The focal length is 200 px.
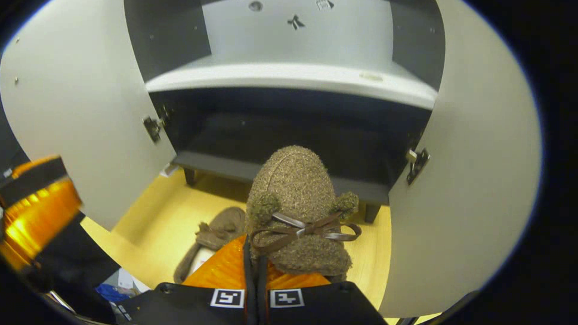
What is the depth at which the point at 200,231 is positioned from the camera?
29.7cm

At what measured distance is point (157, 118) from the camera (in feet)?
0.976

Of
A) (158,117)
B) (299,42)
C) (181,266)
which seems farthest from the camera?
(299,42)

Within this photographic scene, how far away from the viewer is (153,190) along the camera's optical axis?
1.429 feet

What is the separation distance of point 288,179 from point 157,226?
0.402 meters

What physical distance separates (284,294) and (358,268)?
336mm

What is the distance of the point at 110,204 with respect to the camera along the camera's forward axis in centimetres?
21.4

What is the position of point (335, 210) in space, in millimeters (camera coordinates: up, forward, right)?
(-39, 132, 34)

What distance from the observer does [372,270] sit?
1.000 feet

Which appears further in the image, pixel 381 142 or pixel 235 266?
pixel 381 142

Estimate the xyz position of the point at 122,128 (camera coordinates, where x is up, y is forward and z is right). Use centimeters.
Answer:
(6.4, 22.0, -27.0)

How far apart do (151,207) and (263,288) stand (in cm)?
46.9

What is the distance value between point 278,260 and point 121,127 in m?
0.321

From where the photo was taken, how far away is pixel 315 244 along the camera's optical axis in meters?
0.105

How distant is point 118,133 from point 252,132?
309mm

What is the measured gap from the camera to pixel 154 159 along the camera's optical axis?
31.3 cm

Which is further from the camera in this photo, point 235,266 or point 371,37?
point 371,37

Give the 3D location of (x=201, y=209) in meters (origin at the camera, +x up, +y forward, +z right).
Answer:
(-0.129, 0.408, -0.205)

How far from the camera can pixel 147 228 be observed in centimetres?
33.9

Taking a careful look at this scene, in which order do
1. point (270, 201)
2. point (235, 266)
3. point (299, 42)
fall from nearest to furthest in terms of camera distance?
point (235, 266)
point (270, 201)
point (299, 42)

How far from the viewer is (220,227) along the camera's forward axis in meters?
0.314

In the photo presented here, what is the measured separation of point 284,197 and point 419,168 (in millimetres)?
201
